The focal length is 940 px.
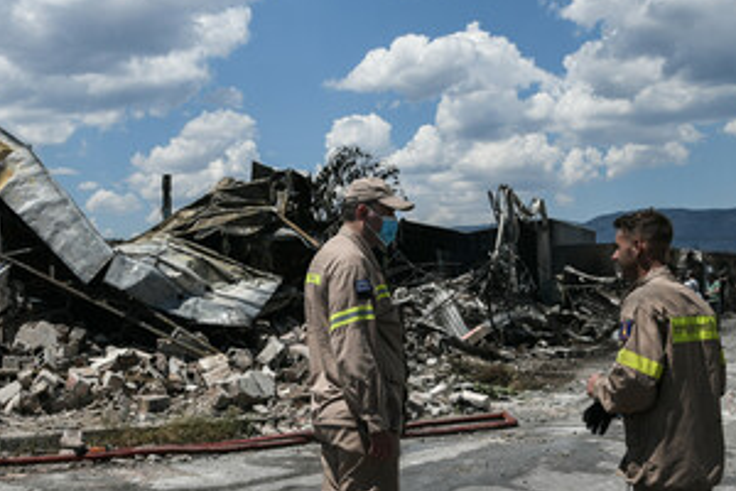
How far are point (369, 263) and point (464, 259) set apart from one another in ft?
72.1

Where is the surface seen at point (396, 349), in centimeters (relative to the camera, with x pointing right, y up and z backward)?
(11, -44, -395)

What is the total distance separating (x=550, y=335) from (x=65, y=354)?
12194 mm

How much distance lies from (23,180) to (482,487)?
32.1 feet

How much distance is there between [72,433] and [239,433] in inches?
70.9

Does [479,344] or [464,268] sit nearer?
[479,344]

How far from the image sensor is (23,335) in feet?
42.6

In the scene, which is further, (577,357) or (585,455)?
(577,357)

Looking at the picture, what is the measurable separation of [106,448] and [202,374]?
363 cm

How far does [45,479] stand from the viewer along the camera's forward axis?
7.83 metres

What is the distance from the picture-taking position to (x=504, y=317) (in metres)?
20.3

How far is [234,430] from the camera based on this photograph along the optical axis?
9898 millimetres

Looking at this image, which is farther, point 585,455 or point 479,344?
point 479,344

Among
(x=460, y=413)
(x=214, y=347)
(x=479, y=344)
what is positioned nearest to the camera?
(x=460, y=413)

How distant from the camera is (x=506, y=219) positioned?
23.2 metres

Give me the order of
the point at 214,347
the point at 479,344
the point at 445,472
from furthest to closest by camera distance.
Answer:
the point at 479,344 → the point at 214,347 → the point at 445,472

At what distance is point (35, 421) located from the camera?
10.4 metres

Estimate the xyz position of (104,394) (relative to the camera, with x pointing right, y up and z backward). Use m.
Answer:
(-3.26, -1.84, -11.31)

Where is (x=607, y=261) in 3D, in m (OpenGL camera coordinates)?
(6.72, -0.47, -27.49)

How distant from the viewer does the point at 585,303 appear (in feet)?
83.0

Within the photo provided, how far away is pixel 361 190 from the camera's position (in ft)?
13.3

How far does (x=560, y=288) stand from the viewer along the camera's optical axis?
25224 millimetres

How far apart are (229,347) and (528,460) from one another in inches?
260
